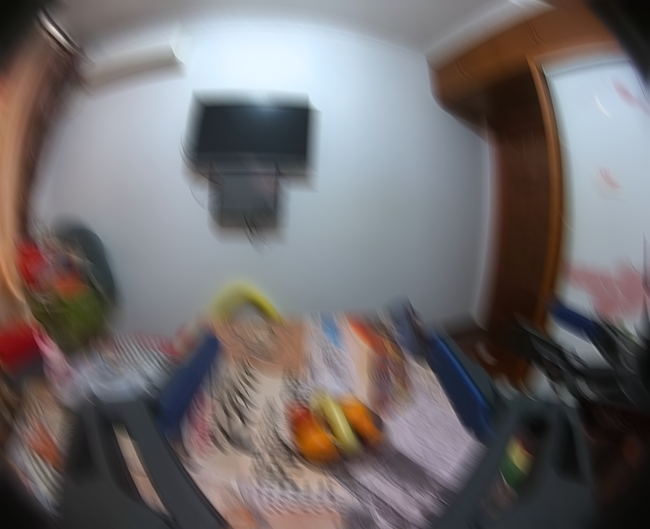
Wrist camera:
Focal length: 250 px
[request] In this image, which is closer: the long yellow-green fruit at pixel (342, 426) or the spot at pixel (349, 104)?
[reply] The long yellow-green fruit at pixel (342, 426)
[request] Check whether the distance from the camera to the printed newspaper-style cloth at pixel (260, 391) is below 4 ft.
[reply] Yes
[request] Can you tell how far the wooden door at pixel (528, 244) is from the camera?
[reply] About 5.1 ft
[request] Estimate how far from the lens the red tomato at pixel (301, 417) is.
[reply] About 1.2 ft
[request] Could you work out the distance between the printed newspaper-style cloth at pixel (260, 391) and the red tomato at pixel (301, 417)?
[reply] About 0.6 ft
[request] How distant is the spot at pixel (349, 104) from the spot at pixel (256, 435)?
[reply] About 5.9 ft
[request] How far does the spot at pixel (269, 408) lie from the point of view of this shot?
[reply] About 1.5 ft
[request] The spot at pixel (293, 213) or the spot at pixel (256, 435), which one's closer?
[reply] The spot at pixel (256, 435)
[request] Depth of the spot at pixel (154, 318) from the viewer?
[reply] About 4.3 ft
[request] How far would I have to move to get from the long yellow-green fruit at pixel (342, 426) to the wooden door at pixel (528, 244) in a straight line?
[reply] About 6.8 ft
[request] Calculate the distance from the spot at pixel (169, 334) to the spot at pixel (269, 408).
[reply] About 4.2 ft
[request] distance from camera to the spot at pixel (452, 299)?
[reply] About 6.6 ft
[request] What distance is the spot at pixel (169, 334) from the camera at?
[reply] About 4.4 ft
